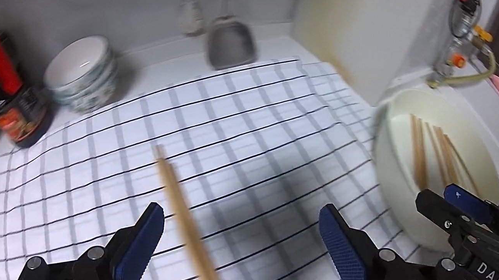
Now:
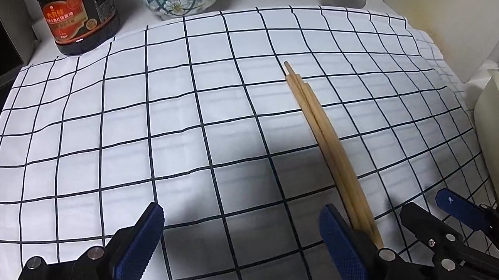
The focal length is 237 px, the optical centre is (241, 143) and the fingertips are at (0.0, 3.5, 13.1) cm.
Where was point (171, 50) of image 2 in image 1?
[82, 146]
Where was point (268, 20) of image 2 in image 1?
[150, 105]
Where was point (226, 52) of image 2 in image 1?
[117, 143]
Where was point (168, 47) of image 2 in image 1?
[80, 144]
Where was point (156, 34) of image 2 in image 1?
[72, 132]
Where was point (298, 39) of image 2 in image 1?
[174, 118]
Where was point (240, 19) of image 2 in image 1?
[129, 109]
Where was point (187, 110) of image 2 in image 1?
[91, 195]
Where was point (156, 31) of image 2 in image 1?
[72, 128]
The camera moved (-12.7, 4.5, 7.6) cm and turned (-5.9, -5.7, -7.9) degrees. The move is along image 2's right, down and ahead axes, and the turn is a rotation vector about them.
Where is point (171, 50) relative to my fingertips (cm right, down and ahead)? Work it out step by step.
Same point in image 1: (82, 146)
Lens distortion: too large to triangulate
Depth ~ 23.7 cm
Right of the camera ~ -7.7 cm
Down from the camera ~ -10.2 cm
From the fingertips = (right, down, depth) - fingertips = (-7.7, -10.2, 23.7) - (0.0, 3.5, 13.1) = (-7.7, -13.7, 10.6) cm
Is that point where the fingertips would close? no
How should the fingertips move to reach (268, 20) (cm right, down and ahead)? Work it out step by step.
Same point in image 1: (150, 105)
Lens distortion: too large to triangulate
Depth ~ 26.5 cm
Right of the camera ~ 3.3 cm
Down from the camera ~ -15.2 cm
From the fingertips = (right, down, depth) - fingertips = (3.3, -15.2, 26.5) - (0.0, 3.5, 13.1) = (3.3, -18.7, 13.4) cm
Is that point where the fingertips would close? no
